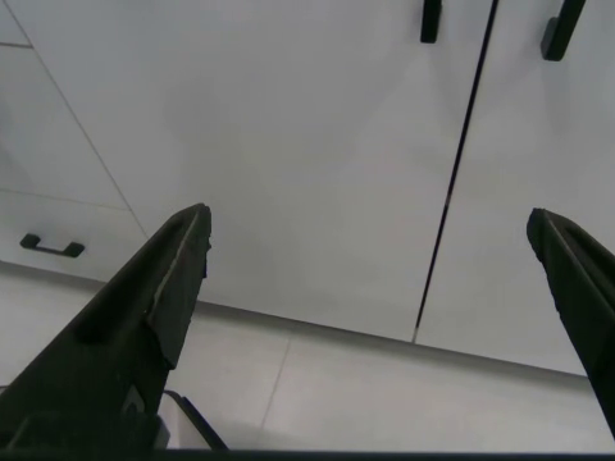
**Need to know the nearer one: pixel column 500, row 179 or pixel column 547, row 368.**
pixel column 500, row 179

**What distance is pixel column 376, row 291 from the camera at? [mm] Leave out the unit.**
586

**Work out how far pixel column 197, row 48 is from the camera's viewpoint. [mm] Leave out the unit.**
348

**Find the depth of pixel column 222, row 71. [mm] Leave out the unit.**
359

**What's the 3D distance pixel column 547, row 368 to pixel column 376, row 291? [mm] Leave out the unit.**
318

